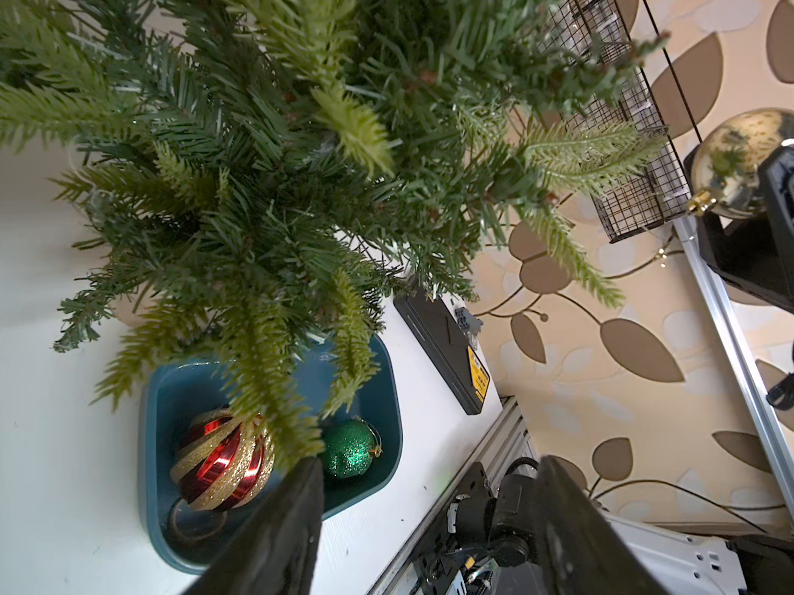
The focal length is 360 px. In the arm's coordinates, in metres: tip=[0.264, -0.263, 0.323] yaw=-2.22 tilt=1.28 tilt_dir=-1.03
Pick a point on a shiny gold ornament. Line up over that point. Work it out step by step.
Shiny gold ornament: at (741, 158)
Spot straight below the gripper: (87, 522)
Gap right in the image ≈ 0.130 m
Gap up in the image ≈ 0.154 m
Image right, in the arm's axes = (cos(yaw), sin(yaw)) = (cos(-2.22), sin(-2.22)) = (-0.605, -0.797)
Image up, in the arm's axes = (-sin(yaw), cos(yaw)) = (0.797, -0.605)
Move = gap right × image right + gap up × image up = 0.130 × (-0.605, -0.797) + 0.154 × (0.797, -0.605) = (0.044, -0.197) m
Goal = tip + move = (0.264, -0.263) + (0.044, -0.197) = (0.308, -0.460) m
Distance to move = √(0.044² + (-0.197)²) = 0.202 m
Lined up to begin with (within 0.02 m)? 0.202 ≥ 0.02, so no
